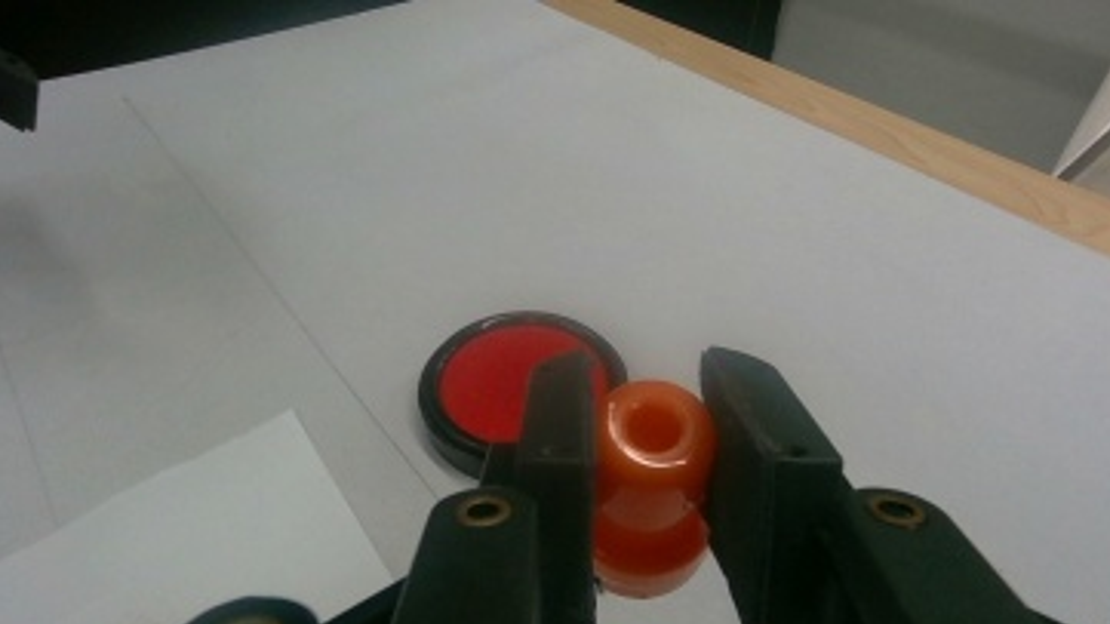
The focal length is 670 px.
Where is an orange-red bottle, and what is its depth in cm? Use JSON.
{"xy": [656, 422], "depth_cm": 9.6}
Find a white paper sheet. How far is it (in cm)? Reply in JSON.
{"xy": [235, 530], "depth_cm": 19.6}
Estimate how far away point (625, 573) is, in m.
0.10
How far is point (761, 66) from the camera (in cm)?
48.5
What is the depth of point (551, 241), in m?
0.30
